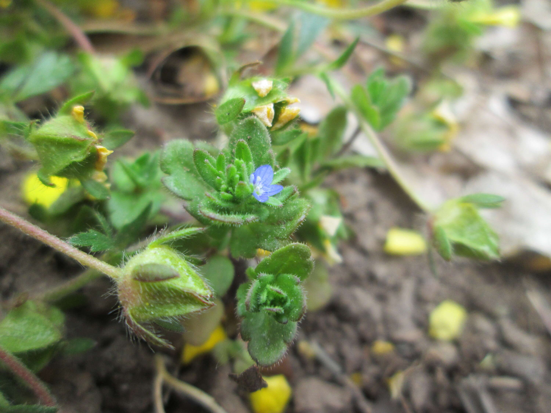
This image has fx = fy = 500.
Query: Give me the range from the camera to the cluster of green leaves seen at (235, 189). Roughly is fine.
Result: Approx. 2 in
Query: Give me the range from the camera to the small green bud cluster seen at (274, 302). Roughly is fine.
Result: Approx. 2 in
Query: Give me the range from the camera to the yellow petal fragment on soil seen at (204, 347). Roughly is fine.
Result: Approx. 2 in
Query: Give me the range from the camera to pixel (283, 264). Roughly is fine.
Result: Approx. 2 in
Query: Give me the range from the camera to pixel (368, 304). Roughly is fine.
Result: Approx. 3 in
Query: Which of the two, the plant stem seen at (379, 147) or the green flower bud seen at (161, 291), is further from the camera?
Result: The plant stem
